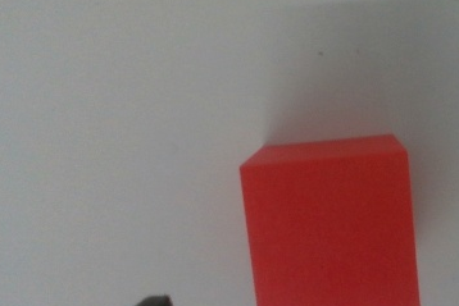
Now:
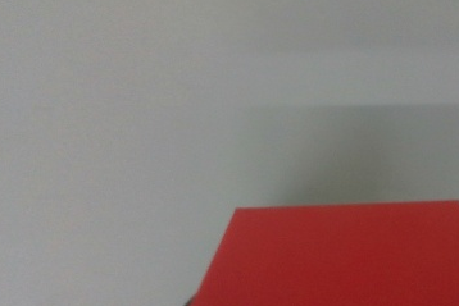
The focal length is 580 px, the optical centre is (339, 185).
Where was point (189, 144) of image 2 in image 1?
out of view
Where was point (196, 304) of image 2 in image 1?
on the gripper
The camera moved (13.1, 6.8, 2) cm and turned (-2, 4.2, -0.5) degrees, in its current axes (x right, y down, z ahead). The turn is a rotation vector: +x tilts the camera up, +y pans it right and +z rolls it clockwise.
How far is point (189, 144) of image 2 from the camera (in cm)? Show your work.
Match in image 1: out of view, so can't triangulate
Depth by eye ≈ 21.4 cm
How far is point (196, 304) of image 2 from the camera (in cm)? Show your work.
Match in image 1: it moves with the camera, so can't triangulate
Depth by eye ≈ 9.5 cm
